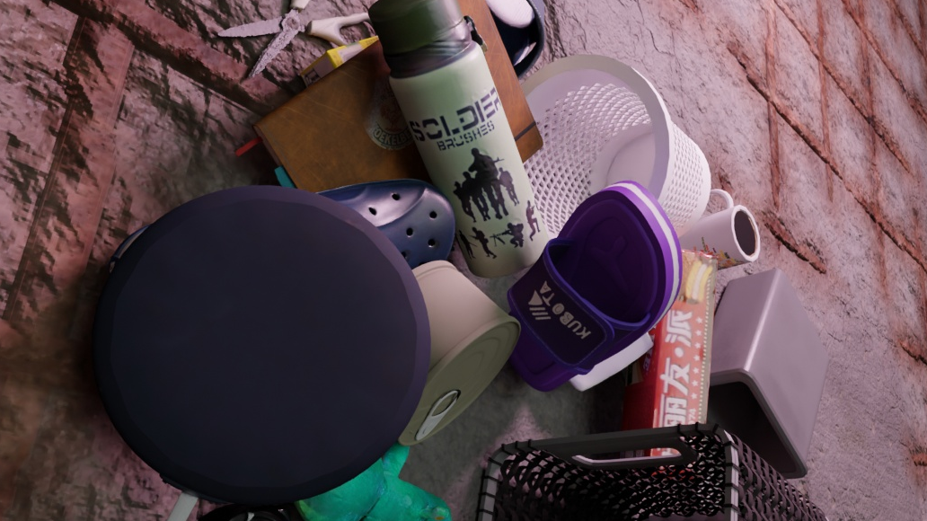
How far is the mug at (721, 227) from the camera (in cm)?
108.6
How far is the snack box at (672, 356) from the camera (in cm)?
87.3
